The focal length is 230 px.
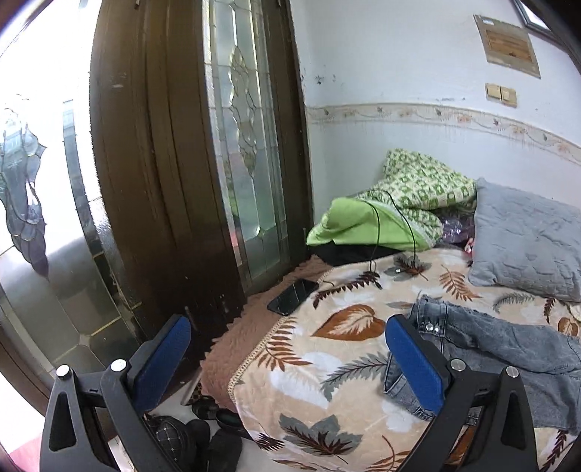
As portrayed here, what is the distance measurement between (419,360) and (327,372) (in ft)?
1.166

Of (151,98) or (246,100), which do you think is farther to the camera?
(246,100)

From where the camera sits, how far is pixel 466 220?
2.404ft

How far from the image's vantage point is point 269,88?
0.907 meters

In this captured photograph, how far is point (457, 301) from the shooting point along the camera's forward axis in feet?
1.593

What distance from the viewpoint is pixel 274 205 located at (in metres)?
1.097

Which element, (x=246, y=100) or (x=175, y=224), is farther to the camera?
(x=246, y=100)

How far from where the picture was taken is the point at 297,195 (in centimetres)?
122.4

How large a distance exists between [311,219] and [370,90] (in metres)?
0.823

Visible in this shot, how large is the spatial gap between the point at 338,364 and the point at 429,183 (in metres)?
0.661

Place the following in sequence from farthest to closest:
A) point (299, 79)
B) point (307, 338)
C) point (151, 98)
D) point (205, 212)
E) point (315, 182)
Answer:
point (315, 182), point (299, 79), point (205, 212), point (151, 98), point (307, 338)

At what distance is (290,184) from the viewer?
116.1 centimetres

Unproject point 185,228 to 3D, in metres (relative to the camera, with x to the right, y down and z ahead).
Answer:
(-0.354, -0.029, 0.717)

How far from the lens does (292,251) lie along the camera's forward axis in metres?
1.275

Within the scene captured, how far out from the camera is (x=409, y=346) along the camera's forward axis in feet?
0.276

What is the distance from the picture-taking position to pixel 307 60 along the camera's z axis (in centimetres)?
102.6

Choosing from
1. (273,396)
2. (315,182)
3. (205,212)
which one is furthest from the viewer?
(315,182)

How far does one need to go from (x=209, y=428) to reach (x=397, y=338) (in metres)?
0.812

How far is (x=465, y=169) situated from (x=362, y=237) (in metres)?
0.698

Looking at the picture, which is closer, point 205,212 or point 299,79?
point 205,212

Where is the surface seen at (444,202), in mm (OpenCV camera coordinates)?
(540, -125, 668)

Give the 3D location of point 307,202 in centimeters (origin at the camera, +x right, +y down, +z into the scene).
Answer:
(9.6, -19.1, 130.8)

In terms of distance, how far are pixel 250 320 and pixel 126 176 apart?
0.534 m
